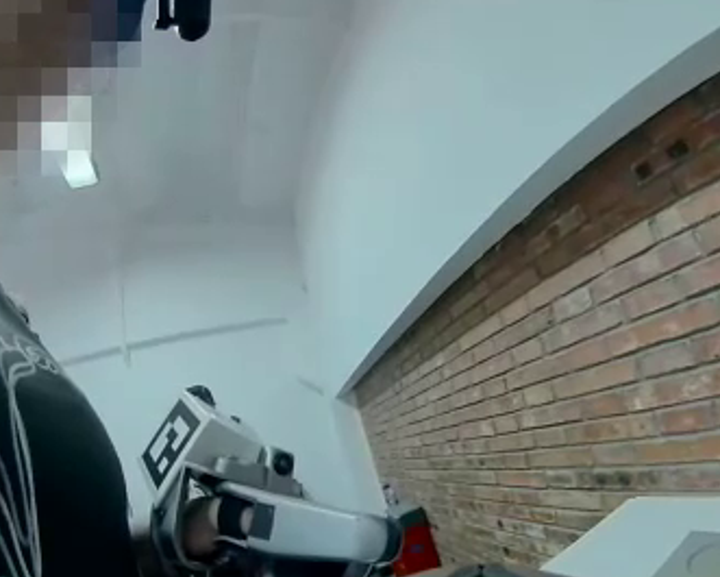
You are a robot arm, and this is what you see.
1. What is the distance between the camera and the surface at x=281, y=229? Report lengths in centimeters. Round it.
297
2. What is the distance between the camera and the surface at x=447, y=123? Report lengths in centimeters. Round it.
85
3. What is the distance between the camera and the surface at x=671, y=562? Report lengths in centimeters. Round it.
15
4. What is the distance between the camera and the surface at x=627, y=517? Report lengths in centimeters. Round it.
34
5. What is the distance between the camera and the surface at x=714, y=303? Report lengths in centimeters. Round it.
32
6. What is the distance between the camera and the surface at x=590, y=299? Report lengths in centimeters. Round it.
56
